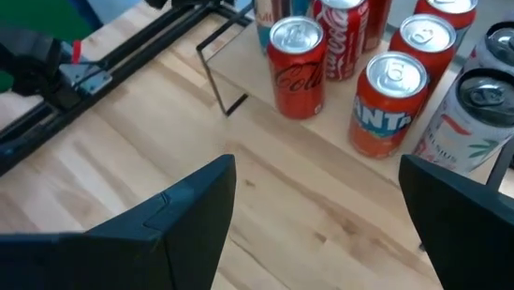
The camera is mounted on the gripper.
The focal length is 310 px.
**Question:** L/R offset to the red cola can at [447, 0] from the tips? A rough figure will do. Spell it out.
**Answer:** right fifteen centimetres

**Question:** What advance is still needed to bring the fingertips level with the red cola can at [447, 0]? A rough figure will do. Spell it out.
**Answer:** twenty-six centimetres

**Question:** Vertically, in the tool's frame, how far is it from the tool tip's line to the red cola can at [447, 0]? A rough figure will do. Spell it out.
**Answer:** up six centimetres

